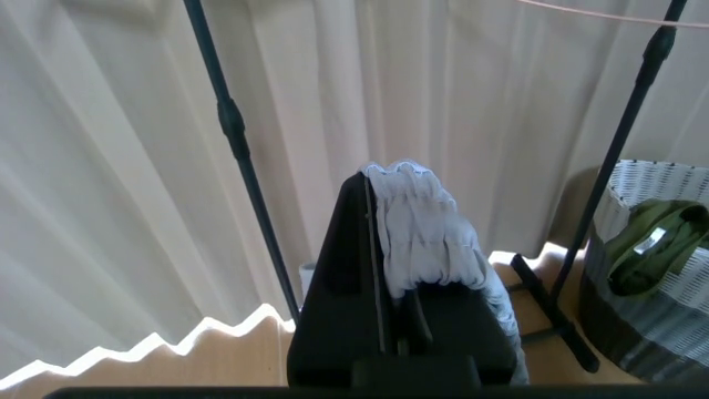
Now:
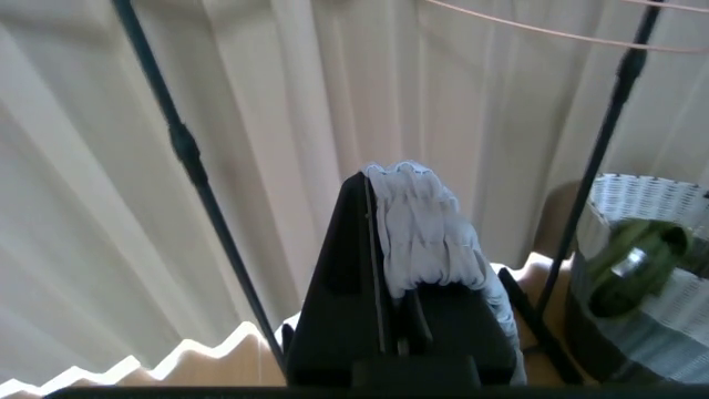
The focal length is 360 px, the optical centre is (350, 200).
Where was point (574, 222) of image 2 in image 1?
[591, 209]
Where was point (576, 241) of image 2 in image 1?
[593, 227]
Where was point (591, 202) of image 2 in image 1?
[610, 186]
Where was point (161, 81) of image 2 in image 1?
[212, 55]
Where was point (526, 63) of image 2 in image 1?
[553, 47]
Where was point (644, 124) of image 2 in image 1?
[663, 110]
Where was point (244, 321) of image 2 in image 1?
[264, 303]
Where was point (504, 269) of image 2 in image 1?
[519, 257]
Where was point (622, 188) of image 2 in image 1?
[638, 174]
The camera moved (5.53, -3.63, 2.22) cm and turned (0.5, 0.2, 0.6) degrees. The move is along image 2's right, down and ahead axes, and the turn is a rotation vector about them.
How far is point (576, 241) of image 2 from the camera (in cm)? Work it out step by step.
Same point in image 1: (593, 227)
Lens distortion: small
With the camera's turn undone = (593, 227) rotated by (-0.5, -0.2, -0.6) degrees = (592, 228)
Parallax in x = 592 - 576 = 16 px
Pixels from centre = 592 - 350 = 242 px
Depth = (focal length * move right - pixels from centre * move ahead) / parallax = (360 * 5.53 - 242 * 2.22) / 16 = (1990.8 - 537.24) / 16 = 1453.56 / 16 = 90.8 cm
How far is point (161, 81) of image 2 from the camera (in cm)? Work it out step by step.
Same point in image 1: (212, 55)
Lens distortion: small
With the camera's turn undone = (212, 55) rotated by (-0.5, -0.2, -0.6) degrees = (210, 60)
Parallax in x = 210 - 161 = 49 px
Pixels from centre = 210 - 350 = -140 px
Depth = (focal length * move right - pixels from centre * move ahead) / parallax = (360 * 5.53 - (-140) * 2.22) / 49 = (1990.8 - (-310.8)) / 49 = 2301.6 / 49 = 47.0 cm
